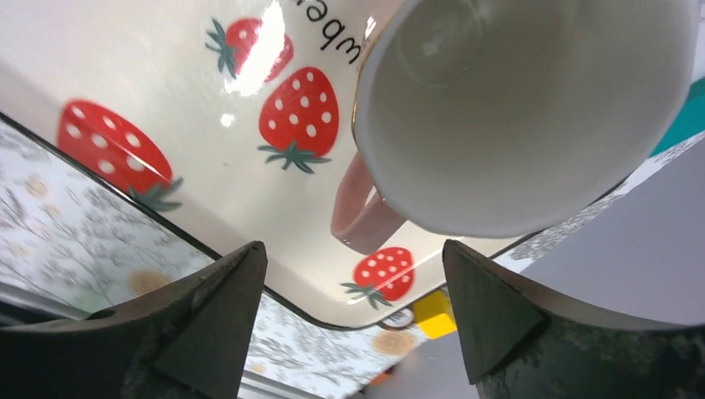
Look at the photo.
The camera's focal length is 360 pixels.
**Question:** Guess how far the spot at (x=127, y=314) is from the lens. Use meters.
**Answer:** The camera is 0.07 meters from the spot at (x=127, y=314).

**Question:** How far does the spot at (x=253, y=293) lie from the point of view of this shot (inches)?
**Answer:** Estimated at 5 inches.

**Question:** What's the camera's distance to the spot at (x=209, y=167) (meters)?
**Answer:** 0.23 meters or so.

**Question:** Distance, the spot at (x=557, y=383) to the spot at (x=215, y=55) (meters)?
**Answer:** They're about 0.20 meters apart.

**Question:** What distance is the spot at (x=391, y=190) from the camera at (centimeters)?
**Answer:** Somewhere near 10 centimeters.

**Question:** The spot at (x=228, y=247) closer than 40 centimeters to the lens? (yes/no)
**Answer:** yes

